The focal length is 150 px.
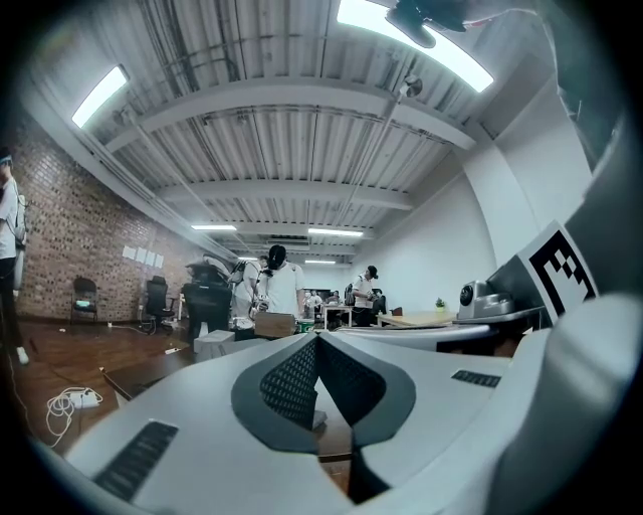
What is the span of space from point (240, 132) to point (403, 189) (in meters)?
2.950

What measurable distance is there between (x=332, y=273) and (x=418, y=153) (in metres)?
3.822

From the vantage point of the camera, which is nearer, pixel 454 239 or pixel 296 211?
pixel 454 239

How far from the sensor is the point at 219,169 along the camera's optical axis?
2158 millimetres

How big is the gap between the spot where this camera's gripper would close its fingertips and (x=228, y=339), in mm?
817

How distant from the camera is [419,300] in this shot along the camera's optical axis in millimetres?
2518

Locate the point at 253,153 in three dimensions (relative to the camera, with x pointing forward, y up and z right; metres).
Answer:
(1.936, 1.482, -0.962)

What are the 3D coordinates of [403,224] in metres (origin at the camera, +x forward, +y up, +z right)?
(3.056, 0.606, 1.885)

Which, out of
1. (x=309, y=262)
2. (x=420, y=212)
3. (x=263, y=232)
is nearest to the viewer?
(x=420, y=212)

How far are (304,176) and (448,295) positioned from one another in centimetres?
306.2

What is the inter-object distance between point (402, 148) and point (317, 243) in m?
3.486

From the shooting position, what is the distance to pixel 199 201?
2338 millimetres

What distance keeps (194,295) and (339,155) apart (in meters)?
2.527

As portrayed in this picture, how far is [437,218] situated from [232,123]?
3.332 m

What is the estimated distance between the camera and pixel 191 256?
3.801 meters

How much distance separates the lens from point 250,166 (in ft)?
7.134

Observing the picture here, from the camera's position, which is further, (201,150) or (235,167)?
(235,167)

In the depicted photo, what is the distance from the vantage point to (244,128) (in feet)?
4.967

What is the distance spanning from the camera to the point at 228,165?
2096 millimetres

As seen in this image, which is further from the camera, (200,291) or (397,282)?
(397,282)

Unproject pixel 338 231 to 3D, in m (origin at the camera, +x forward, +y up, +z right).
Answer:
(3.282, 0.449, 0.441)

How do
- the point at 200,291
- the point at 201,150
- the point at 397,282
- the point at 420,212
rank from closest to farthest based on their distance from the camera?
the point at 200,291 → the point at 201,150 → the point at 420,212 → the point at 397,282

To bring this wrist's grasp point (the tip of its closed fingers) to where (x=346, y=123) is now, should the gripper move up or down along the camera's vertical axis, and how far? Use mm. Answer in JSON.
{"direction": "up", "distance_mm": 1643}

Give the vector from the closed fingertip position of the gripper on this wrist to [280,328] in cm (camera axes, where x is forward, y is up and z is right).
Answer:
(58.9, -32.8, -19.4)

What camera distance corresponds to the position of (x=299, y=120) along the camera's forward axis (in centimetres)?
148.5

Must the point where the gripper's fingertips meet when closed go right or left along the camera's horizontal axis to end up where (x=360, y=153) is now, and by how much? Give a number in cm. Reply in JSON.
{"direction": "right", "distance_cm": 61.5}

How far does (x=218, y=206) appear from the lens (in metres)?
3.276
